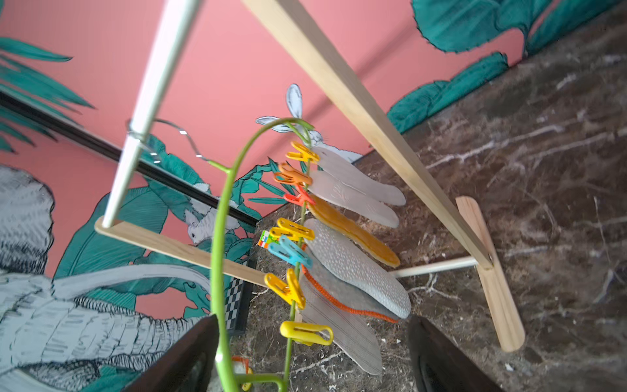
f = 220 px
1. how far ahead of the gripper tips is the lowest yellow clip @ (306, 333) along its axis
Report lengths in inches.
The lowest yellow clip @ (306, 333) is 2.9 inches ahead.
